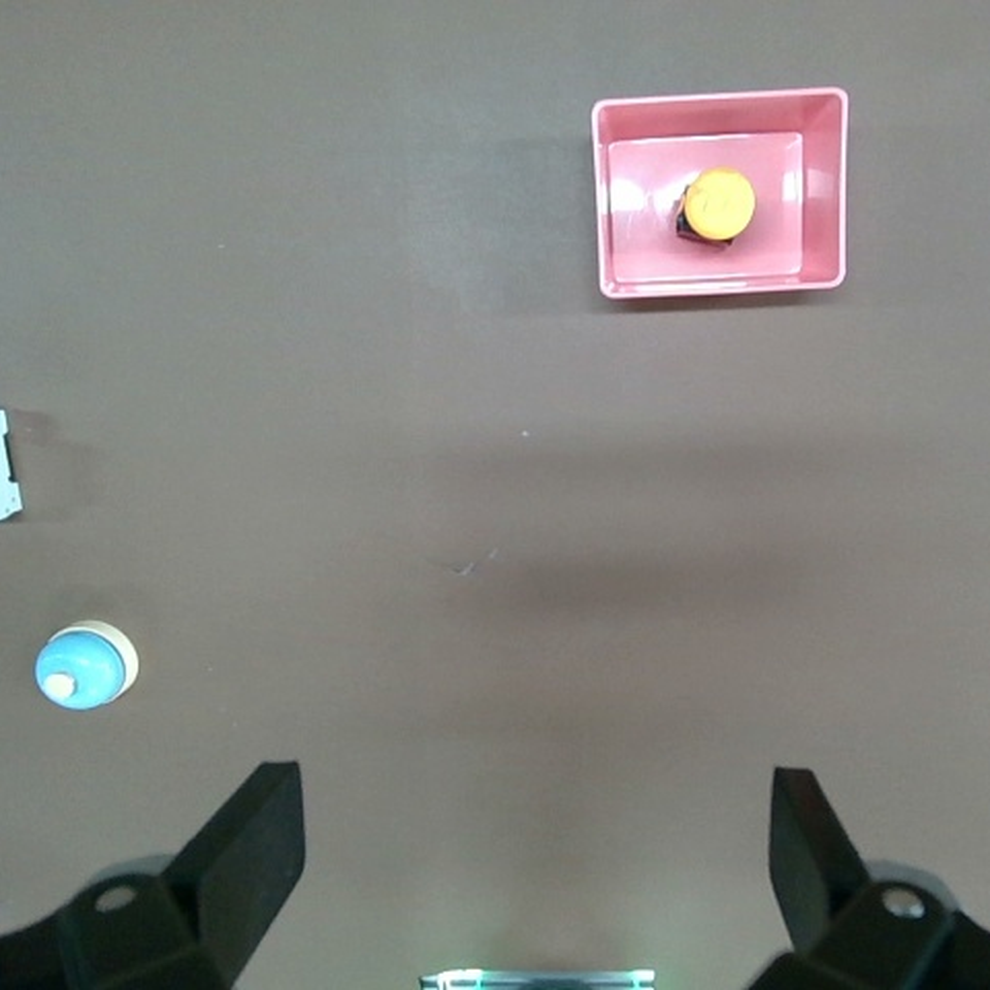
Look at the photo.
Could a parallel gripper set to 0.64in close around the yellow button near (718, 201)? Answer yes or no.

No.

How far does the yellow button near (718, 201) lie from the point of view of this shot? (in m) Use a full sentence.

The camera sees the yellow button near (718, 201) at a depth of 0.446m.

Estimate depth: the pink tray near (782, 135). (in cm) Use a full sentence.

The pink tray near (782, 135) appears at a camera distance of 51.2cm.

